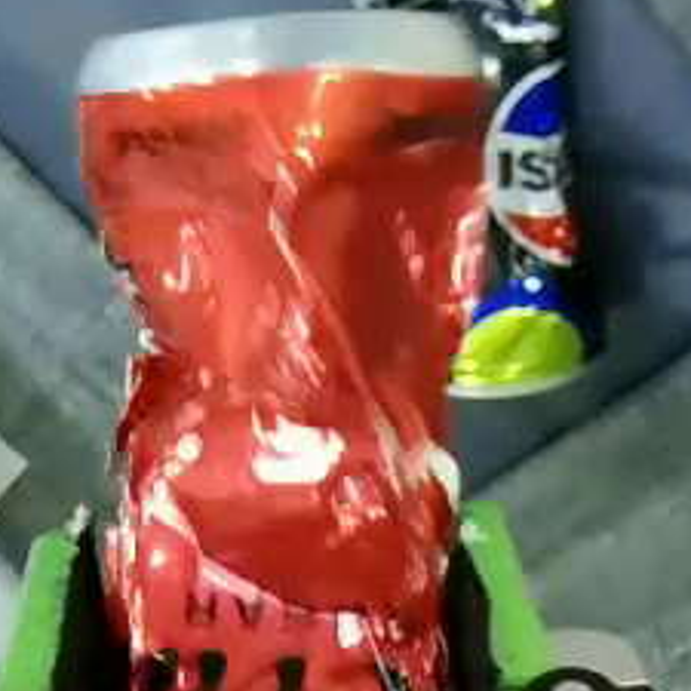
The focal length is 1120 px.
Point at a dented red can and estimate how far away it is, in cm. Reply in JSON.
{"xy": [277, 164], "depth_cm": 11.7}
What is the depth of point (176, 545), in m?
0.12
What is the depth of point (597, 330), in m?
0.25
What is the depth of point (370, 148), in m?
0.12
